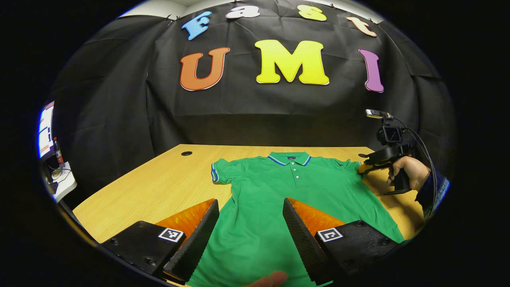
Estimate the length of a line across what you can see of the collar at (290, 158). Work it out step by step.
Physical span ~ 14.4 cm
Opposite edges: (268, 157), (310, 159)
Span in pixels = sqrt((310 - 268)**2 + (159 - 157)**2) = 42 px
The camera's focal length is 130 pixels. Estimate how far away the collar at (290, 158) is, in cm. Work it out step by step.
Depth = focal length * physical span / span in pixels = 130 * 14.4 / 42 = 44.6 cm
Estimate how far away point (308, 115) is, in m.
0.510
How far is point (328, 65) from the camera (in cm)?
40.9
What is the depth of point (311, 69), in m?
0.437
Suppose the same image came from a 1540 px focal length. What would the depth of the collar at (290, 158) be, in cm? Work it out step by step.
Depth = focal length * physical span / span in pixels = 1540 * 14.4 / 42 = 528.0 cm
